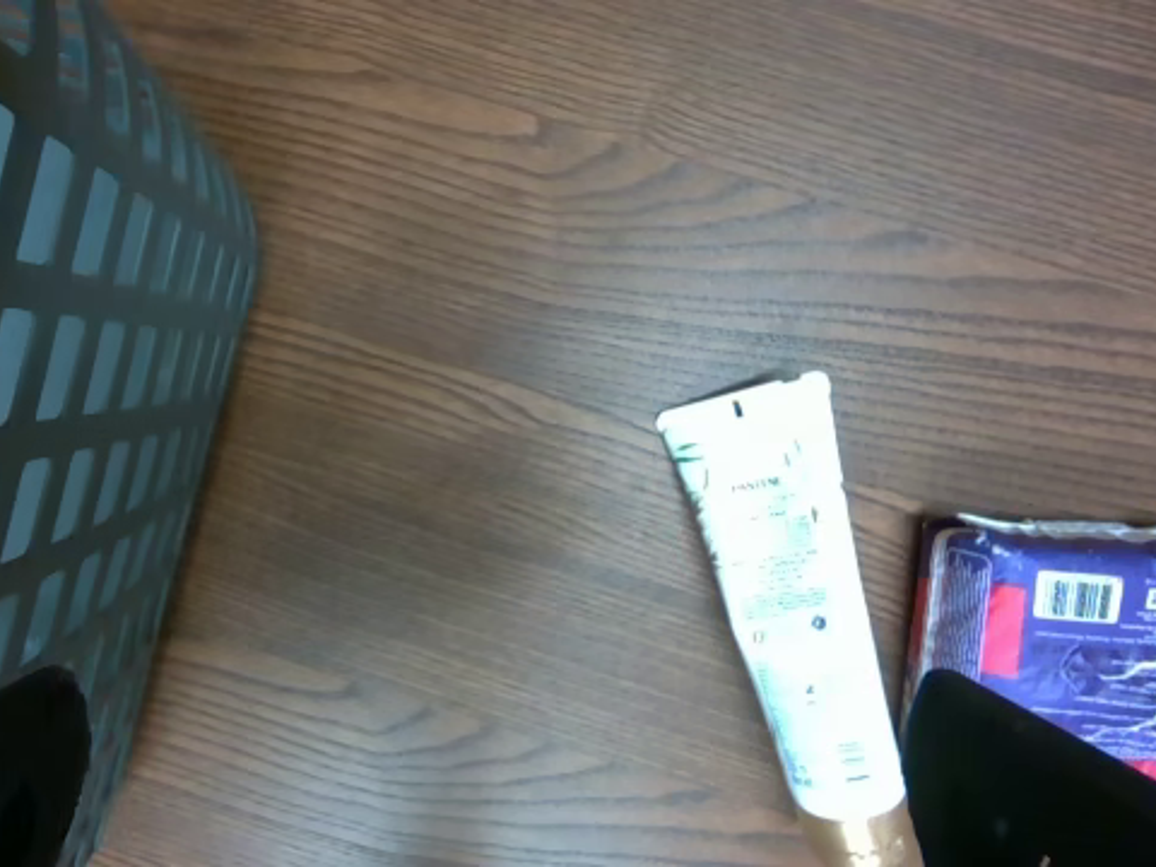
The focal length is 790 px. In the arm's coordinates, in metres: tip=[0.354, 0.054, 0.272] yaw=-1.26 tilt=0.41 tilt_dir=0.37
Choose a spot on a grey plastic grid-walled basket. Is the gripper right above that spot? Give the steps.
Grey plastic grid-walled basket: pixel (42, 338)
Where the gripper would land: (497, 482)
Error right in the image ~ -0.101 m
Error up in the image ~ 0.051 m
Image right, in the arm's axes = (cos(yaw), sin(yaw)) = (cos(-1.26), sin(-1.26)) = (0.306, -0.952)
Image up, in the arm's axes = (-sin(yaw), cos(yaw)) = (0.952, 0.306)
Move = error right * image right + error up * image up = -0.101 * (0.306, -0.952) + 0.051 * (0.952, 0.306) = (0.018, 0.112) m
New position = tip + move = (0.354, 0.054) + (0.018, 0.112) = (0.372, 0.166) m
Length of the move = sqrt(0.018**2 + 0.112**2) = 0.113 m
Lined up (within 0.02 m)? 0.113 >= 0.02, so no
